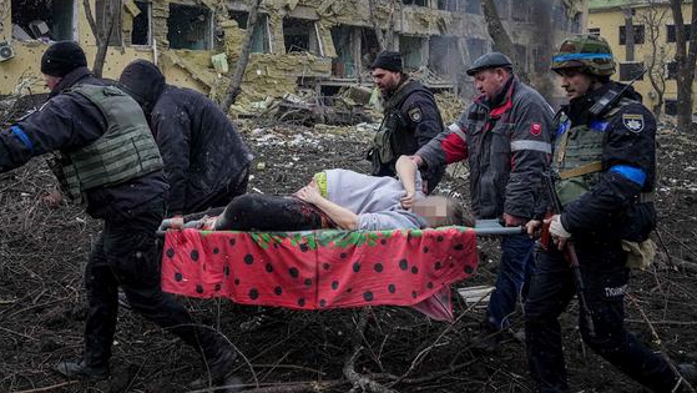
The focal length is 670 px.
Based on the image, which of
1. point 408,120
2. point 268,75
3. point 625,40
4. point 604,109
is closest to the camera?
point 604,109

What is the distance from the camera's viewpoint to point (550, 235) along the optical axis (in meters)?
3.04

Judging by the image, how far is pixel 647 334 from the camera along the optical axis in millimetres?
4409

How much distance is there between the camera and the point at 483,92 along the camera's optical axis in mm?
4052

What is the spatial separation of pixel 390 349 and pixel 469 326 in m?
0.55

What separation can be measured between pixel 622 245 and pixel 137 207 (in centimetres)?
225

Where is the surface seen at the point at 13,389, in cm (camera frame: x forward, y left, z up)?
(352, 179, -103)

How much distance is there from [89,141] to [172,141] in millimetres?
815

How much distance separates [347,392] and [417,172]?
1.45 m

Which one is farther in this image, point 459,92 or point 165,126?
point 459,92

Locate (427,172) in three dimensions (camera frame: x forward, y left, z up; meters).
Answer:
(4.38, -0.51, 0.15)

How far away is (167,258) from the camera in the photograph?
3783 mm

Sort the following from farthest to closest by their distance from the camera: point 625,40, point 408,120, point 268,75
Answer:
1. point 625,40
2. point 268,75
3. point 408,120

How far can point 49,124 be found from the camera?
2.96m

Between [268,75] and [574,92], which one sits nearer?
[574,92]

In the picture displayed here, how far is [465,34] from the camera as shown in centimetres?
3241

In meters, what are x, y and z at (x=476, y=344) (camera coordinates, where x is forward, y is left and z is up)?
(3.92, -0.74, -0.86)

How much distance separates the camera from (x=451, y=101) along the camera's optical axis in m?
27.6

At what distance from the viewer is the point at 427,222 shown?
3953 mm

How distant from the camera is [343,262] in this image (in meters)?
3.51

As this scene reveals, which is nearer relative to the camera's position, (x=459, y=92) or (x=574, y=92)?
(x=574, y=92)

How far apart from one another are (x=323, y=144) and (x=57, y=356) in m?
10.4

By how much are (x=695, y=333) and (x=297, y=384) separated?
2738 mm
